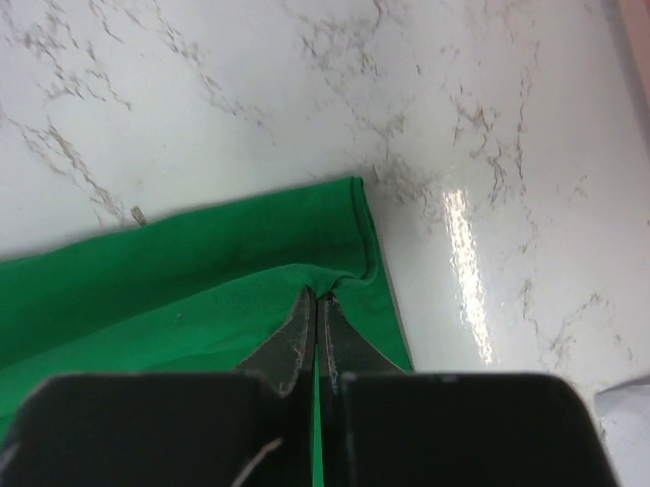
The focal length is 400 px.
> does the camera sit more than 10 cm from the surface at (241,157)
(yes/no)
yes
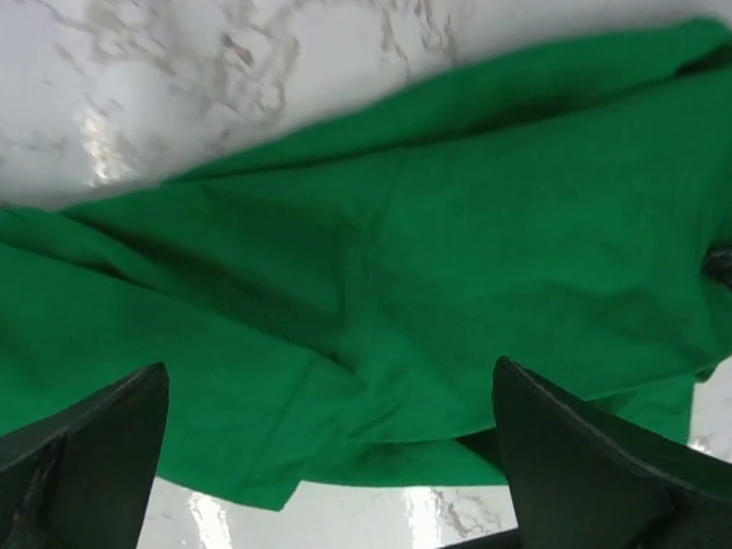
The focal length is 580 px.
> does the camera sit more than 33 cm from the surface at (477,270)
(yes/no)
no
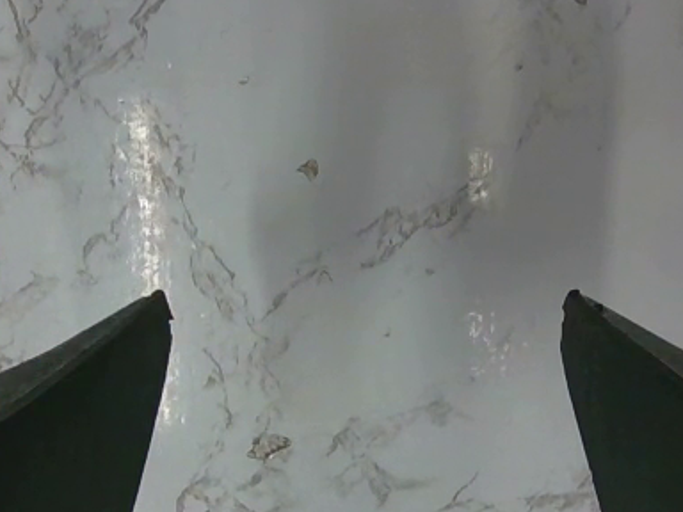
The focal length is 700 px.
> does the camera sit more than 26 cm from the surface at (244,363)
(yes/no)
no
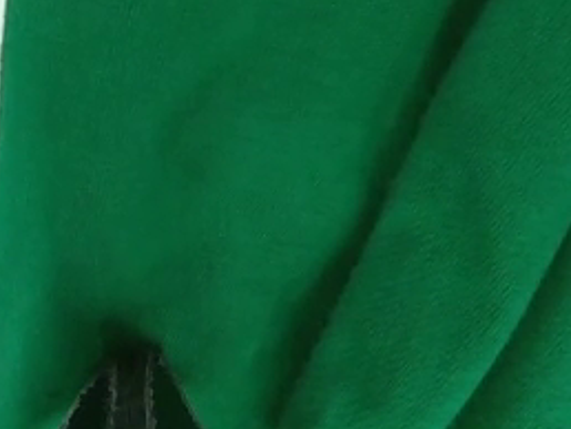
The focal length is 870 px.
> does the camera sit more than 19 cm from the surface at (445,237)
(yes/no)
no
